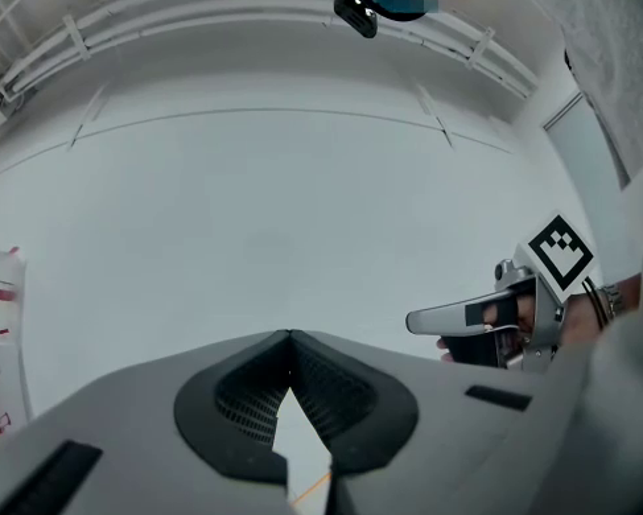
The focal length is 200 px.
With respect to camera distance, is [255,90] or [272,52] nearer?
[255,90]

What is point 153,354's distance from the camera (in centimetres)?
52.9

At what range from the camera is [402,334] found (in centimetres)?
73.6

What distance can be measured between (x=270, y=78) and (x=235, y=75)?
0.238m

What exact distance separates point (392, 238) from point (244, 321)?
65.3 centimetres

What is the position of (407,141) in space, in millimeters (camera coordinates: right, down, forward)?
(504, -632, 992)

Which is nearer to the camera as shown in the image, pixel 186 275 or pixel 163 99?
pixel 186 275

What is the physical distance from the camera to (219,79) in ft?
2.858

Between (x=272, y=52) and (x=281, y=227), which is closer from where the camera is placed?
(x=281, y=227)

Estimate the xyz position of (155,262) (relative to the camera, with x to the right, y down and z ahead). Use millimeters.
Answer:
(-621, 33, 597)

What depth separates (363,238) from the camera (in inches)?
31.15

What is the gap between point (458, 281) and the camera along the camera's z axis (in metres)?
0.844

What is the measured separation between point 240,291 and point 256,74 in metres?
1.345

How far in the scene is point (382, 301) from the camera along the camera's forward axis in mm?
748

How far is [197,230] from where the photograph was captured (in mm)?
659

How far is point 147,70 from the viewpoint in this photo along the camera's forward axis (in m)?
0.796

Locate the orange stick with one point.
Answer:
(318, 482)

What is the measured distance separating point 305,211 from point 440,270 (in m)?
0.632
